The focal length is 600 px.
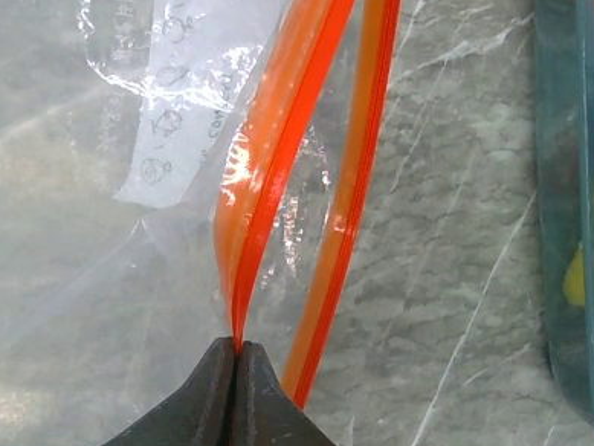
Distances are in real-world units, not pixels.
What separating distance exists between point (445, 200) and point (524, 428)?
13.7 cm

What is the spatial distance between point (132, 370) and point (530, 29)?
0.278 metres

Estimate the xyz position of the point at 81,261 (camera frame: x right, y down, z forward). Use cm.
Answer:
(-10.3, 1.8, 27.9)

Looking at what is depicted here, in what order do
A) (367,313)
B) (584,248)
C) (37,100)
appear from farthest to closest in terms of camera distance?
(367,313)
(37,100)
(584,248)

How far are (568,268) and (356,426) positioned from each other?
0.431 feet

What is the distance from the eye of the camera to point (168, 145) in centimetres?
29.2

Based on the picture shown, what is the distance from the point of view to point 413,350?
1.045ft

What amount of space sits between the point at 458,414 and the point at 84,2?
0.284m

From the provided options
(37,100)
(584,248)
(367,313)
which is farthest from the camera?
(367,313)

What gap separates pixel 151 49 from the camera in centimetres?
29.2

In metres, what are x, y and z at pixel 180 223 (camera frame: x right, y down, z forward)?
(-0.057, 0.001, 0.291)

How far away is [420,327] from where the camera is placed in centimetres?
32.0

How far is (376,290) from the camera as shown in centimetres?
31.5

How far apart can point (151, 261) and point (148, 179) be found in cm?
4.0

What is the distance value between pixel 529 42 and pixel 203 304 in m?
0.226

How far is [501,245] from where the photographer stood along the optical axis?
333mm

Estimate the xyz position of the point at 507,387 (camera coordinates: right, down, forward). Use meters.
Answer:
(0.118, 0.092, 0.331)

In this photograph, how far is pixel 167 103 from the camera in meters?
0.292

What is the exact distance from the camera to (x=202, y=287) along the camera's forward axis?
11.52 inches

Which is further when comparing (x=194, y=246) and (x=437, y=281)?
(x=437, y=281)

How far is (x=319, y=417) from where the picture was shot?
30.5 centimetres

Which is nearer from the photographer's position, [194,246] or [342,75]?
[194,246]

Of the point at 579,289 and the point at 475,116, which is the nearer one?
the point at 579,289
